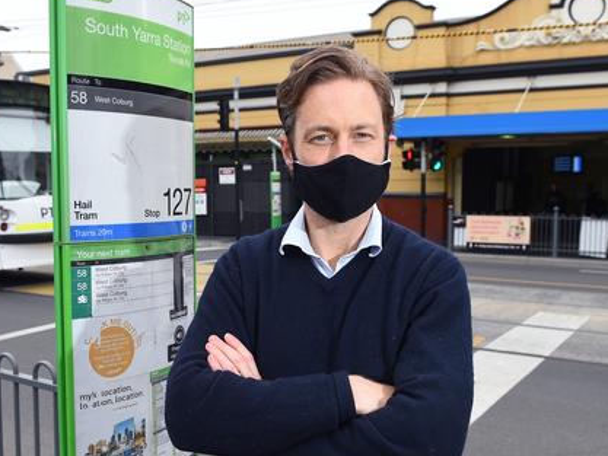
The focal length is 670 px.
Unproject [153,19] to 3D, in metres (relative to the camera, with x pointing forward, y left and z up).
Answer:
(2.32, 0.53, 0.73)

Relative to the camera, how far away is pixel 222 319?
5.65ft

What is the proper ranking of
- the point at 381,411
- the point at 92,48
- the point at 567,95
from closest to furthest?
1. the point at 381,411
2. the point at 92,48
3. the point at 567,95

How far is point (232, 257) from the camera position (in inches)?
70.7

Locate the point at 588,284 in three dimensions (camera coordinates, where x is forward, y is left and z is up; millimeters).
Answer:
(12796, -5301, -1061)

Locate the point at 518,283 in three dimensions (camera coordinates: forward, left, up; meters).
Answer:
(12.85, -4.03, -1.04)

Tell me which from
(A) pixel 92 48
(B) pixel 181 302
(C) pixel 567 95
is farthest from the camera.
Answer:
(C) pixel 567 95

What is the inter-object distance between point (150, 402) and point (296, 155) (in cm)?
123

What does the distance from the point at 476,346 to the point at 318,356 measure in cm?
653

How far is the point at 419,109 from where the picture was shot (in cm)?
2114

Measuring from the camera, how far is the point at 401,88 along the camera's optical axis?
2151 centimetres

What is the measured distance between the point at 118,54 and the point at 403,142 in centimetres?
1823

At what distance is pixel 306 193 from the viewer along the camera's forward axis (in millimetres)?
1720

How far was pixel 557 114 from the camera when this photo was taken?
1782cm

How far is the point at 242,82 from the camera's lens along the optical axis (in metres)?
24.6

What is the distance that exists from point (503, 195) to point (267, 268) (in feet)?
74.2

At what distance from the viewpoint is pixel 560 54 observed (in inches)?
756

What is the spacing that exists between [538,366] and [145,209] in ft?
18.2

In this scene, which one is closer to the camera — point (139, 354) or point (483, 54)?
point (139, 354)

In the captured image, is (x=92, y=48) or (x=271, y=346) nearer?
(x=271, y=346)

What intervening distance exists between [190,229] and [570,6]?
19.0 m

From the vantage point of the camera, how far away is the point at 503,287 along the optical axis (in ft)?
40.0

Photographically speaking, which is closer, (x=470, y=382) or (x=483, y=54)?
(x=470, y=382)
